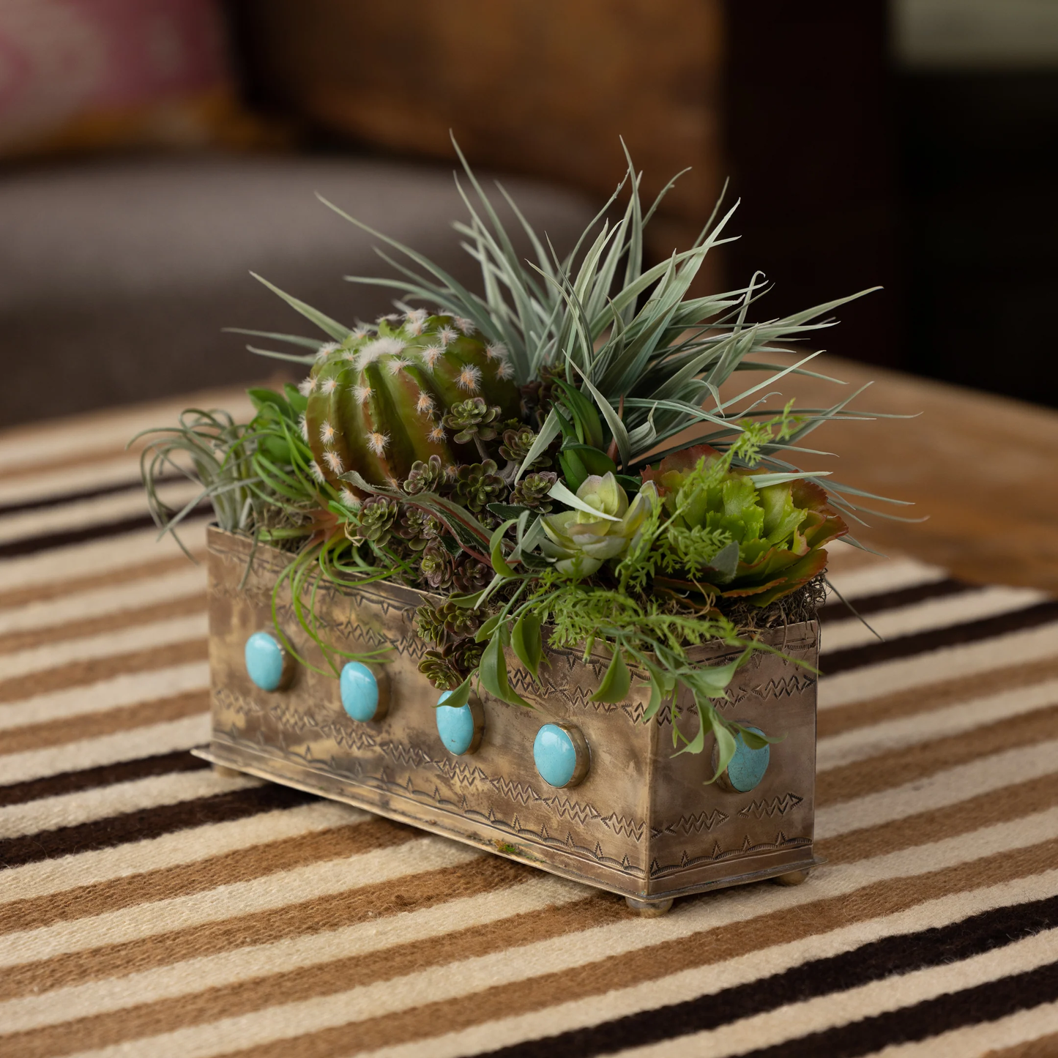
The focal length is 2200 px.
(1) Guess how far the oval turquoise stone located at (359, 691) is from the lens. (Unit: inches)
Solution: around 42.4 inches
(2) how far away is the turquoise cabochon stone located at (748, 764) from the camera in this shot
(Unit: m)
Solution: around 1.012 meters
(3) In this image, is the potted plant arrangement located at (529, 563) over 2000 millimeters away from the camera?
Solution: no
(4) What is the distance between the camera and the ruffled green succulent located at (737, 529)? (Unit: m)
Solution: around 0.979 meters
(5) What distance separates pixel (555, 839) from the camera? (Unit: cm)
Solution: around 104.1 centimeters
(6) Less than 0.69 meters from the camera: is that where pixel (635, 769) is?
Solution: no
